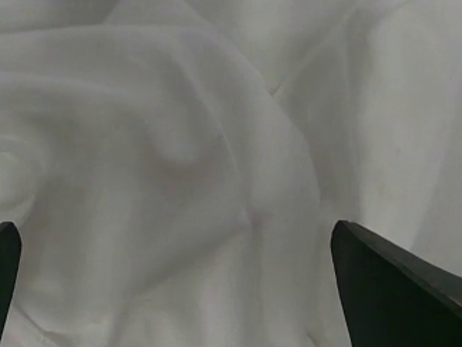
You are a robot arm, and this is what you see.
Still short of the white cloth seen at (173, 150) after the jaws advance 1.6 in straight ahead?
No
